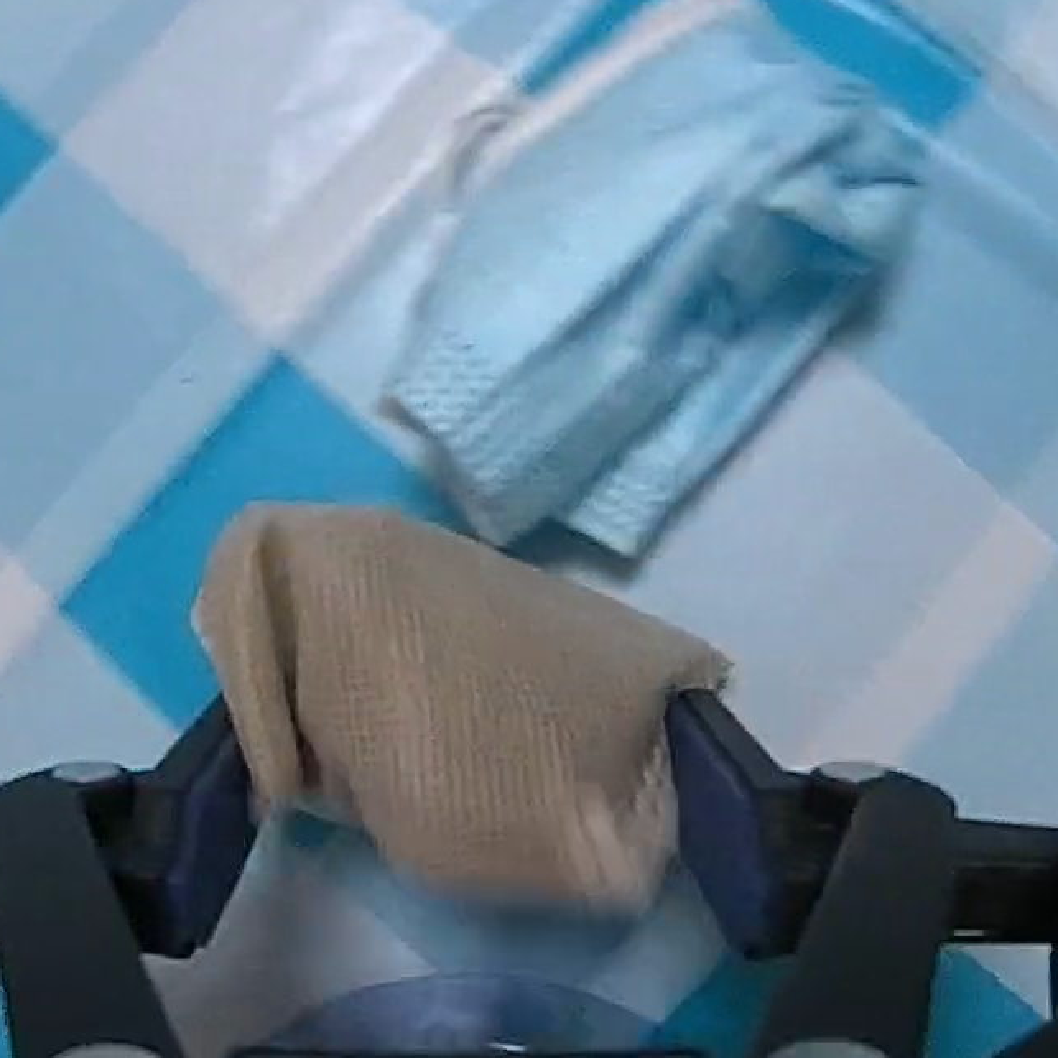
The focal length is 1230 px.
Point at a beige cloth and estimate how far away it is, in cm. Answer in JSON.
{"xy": [420, 683], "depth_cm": 13.7}
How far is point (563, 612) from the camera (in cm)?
14.7
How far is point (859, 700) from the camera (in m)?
0.171
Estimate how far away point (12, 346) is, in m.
0.193
